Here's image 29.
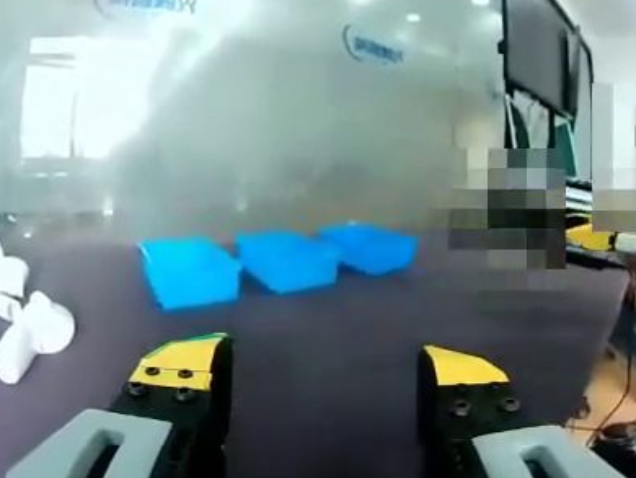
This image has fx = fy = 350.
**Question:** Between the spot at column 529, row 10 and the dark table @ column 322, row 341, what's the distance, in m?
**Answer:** 1.000 meters

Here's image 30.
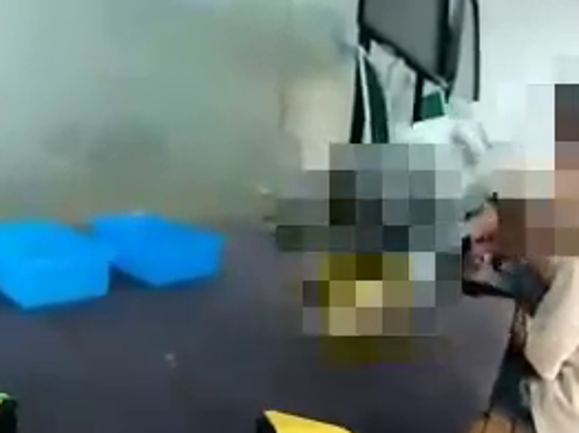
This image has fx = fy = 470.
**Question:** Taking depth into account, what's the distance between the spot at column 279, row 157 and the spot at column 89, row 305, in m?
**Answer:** 0.877 meters

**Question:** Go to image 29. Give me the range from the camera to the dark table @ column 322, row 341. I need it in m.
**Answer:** 0.375 meters

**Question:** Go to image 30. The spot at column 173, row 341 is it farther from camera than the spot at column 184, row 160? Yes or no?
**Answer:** No

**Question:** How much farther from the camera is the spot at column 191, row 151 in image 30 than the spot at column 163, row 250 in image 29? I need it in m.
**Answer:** 0.471 meters

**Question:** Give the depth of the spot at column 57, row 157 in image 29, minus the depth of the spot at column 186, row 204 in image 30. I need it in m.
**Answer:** -0.498 meters

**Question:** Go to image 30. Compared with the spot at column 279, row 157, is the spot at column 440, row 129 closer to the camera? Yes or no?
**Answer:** Yes

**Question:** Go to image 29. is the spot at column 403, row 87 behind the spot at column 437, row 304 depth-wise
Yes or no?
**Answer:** Yes

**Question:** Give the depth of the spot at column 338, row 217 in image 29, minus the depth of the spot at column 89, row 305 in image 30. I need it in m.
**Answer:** 0.483 meters

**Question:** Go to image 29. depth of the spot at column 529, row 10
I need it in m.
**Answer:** 0.678 meters

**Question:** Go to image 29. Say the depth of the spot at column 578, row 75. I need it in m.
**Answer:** 0.924 meters

